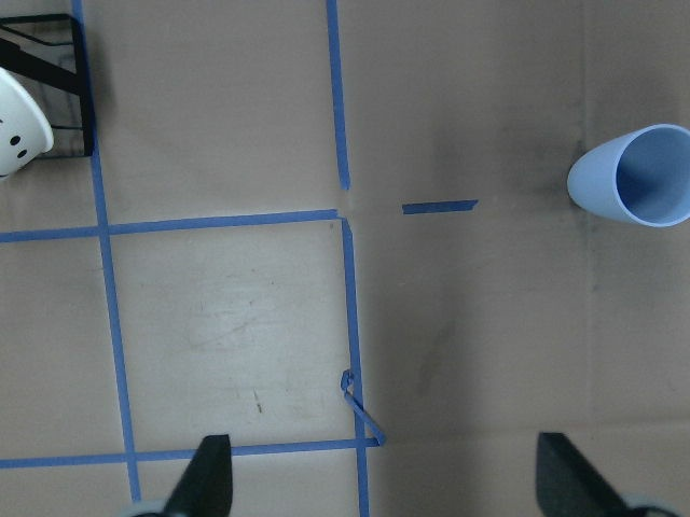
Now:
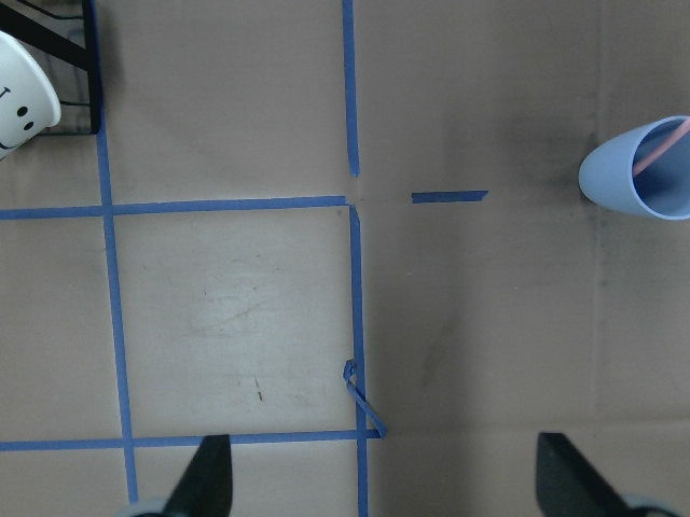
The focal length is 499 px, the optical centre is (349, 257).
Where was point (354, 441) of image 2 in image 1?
[353, 450]
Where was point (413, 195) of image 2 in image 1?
[404, 206]
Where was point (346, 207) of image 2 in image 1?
[338, 220]
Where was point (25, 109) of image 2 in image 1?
[17, 138]
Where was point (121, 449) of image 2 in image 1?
[124, 463]
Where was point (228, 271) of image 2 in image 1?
[223, 287]
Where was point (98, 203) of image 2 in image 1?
[94, 223]
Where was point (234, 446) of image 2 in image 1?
[235, 456]
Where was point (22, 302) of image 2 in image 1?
[23, 322]
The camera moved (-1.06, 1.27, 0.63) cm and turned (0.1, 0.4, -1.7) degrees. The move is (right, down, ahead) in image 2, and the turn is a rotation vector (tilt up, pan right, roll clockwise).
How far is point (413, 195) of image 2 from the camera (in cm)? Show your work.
In image 1: (404, 206)
Lens distortion: small
With the camera's turn undone = (404, 206) rotated by (-0.1, -0.4, 1.7) degrees = (402, 209)
Parallax in y = 209 − 195 = 14 px
Pixels from centre = 209 − 257 = -48 px
Depth = (focal length × move down − pixels from centre × move ahead) ÷ parallax = (499 × 1.27 − (-48) × 0.63) ÷ 14 = (633.73 − (-30.24)) ÷ 14 = 663.97 ÷ 14 = 47.4 cm
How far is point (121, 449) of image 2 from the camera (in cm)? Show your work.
In image 1: (124, 463)
Lens distortion: small
With the camera's turn undone = (124, 463) rotated by (-0.1, -0.4, 1.7) degrees = (114, 458)
Parallax in y = 458 − 449 = 9 px, too small to triangulate
Depth ≈ 51.3 cm
